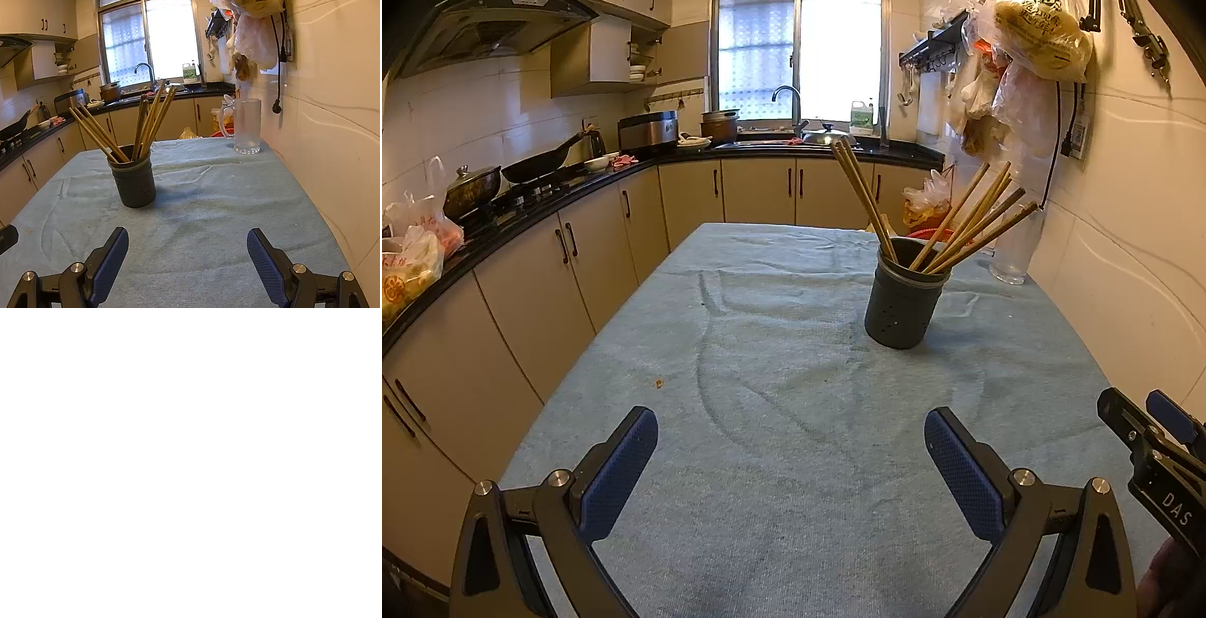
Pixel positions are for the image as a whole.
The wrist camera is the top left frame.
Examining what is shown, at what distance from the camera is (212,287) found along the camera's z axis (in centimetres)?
17.9

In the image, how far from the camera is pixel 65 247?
0.783 ft

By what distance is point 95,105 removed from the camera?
1557mm

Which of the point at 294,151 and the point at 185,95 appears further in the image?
the point at 185,95

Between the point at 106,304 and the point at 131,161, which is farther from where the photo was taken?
the point at 131,161

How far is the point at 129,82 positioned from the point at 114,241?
2.224 m

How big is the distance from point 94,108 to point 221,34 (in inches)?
53.51

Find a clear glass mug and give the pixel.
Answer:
[247, 125]

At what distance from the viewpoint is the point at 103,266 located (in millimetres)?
69

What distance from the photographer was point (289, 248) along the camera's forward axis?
214 millimetres

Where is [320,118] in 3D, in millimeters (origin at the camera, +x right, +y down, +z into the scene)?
(354, -110, 411)

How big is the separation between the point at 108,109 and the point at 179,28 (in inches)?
47.77

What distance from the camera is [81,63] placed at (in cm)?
174.2

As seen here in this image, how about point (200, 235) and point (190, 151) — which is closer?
point (200, 235)

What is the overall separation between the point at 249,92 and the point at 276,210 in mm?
925

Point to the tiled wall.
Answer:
(357, 137)

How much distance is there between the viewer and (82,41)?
162.9 centimetres

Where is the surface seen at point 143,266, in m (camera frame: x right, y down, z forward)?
(-0.064, 0.152, 0.215)

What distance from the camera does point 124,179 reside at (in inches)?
12.06
